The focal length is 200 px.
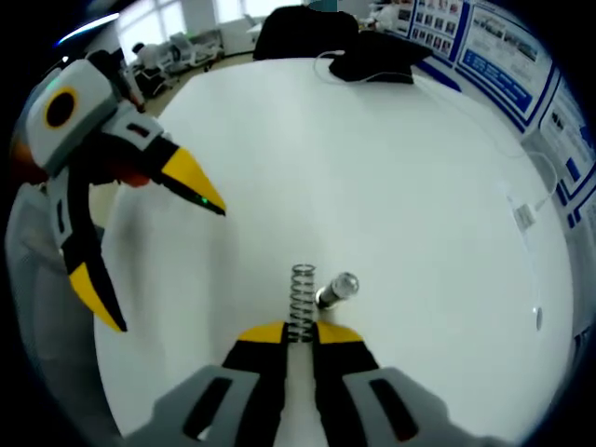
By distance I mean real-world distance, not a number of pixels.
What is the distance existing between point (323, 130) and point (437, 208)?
0.494ft

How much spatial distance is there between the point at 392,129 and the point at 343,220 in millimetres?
165

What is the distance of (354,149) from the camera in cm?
19.2

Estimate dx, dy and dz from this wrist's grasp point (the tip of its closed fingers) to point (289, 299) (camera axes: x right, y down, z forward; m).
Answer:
(-0.012, -0.016, 0.001)

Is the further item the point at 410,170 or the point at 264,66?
the point at 264,66

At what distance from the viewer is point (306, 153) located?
0.612 ft

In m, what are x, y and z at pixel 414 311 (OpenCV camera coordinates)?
(0.085, 0.061, 0.121)

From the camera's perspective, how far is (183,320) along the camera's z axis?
0.115m

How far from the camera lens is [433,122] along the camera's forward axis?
24.2cm

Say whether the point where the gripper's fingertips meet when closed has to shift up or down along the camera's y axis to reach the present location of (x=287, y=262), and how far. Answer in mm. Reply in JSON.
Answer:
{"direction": "up", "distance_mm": 40}

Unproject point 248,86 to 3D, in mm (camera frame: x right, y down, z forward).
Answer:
(-95, -259, 272)

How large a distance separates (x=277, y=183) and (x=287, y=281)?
8.5 centimetres

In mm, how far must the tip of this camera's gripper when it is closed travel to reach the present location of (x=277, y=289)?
30

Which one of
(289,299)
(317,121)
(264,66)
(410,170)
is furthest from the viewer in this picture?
(264,66)

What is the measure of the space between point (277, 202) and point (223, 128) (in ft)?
0.454

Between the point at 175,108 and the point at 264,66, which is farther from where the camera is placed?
the point at 264,66

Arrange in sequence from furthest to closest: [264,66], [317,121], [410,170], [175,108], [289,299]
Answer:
[264,66] > [175,108] > [317,121] > [410,170] > [289,299]

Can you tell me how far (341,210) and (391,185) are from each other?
0.062 meters

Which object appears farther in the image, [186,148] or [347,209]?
[186,148]

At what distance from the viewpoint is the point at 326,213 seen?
156mm

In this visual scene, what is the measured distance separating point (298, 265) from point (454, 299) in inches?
5.46

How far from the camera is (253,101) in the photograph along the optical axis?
9.45 inches

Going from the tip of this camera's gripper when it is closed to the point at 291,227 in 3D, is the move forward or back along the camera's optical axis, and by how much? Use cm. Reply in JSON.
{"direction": "forward", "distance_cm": 2.4}

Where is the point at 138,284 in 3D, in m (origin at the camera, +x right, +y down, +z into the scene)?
(-0.143, 0.047, 0.124)

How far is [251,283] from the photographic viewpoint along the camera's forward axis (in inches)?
5.14

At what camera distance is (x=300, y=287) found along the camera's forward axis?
126 mm

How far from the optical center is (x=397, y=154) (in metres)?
0.193
